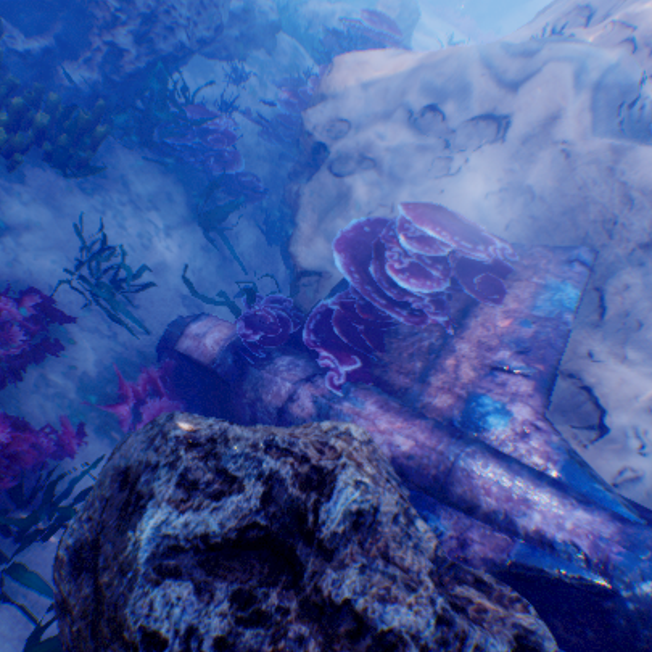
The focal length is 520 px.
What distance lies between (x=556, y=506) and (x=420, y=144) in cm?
531

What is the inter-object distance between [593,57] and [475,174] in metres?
1.80

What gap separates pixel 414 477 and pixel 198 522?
7.52 feet

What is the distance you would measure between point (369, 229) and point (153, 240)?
11.2 ft

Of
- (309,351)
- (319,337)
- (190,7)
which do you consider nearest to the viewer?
(319,337)

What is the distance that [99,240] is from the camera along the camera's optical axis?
21.5ft

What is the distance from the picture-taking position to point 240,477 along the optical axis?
2.33 meters

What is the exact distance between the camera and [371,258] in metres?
5.41

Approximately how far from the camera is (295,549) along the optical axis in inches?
89.2

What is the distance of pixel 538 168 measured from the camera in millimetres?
6655

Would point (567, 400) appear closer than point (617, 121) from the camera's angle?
Yes

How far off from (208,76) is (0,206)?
18.7 ft

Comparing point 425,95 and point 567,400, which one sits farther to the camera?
point 425,95

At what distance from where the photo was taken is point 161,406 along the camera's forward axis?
5702mm

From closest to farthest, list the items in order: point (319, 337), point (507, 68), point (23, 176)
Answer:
point (319, 337), point (23, 176), point (507, 68)

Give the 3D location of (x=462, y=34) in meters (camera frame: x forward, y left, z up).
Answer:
(23.71, -5.73, 12.59)

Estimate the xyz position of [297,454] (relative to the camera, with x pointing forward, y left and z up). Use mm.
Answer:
(2548, 156, -644)

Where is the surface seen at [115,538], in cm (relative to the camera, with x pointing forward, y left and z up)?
(216, 94, -95)

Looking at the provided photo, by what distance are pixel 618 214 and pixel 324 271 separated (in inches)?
126

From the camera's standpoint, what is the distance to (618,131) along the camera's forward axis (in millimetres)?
6603

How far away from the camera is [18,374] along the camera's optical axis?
16.0ft

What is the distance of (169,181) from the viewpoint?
26.9 feet

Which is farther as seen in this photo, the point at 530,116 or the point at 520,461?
the point at 530,116
